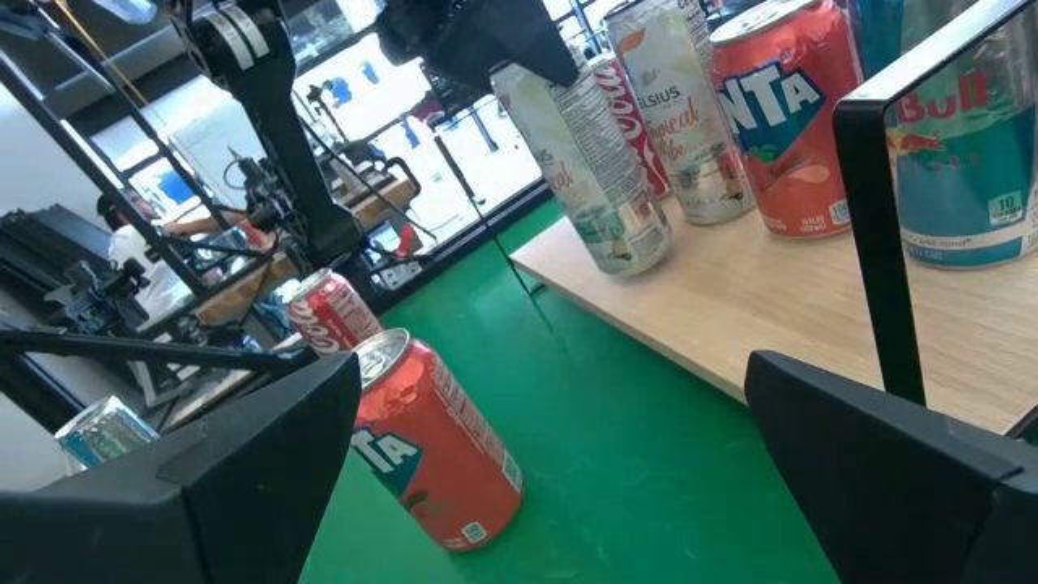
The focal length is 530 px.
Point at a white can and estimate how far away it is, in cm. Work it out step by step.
Position in the image: (586, 156)
Endpoints: (540, 78), (649, 266)
Size in the image = √((649 − 540)² + (266 − 78)²) = 217 px
Actual size ≈ 13.6 cm
Depth = focal length × actual size / size in the image = 530 × 13.6 / 217 = 33.2 cm
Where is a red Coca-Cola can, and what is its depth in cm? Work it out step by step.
Position in the image: (333, 318)
Endpoints: (302, 336), (357, 293)
Size in the image = √((357 − 302)² + (336 − 293)²) = 70 px
Actual size ≈ 6.3 cm
Depth = focal length × actual size / size in the image = 530 × 6.3 / 70 = 47.7 cm
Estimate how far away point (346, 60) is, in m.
2.994
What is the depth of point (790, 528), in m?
0.224
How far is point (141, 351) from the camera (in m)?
0.594
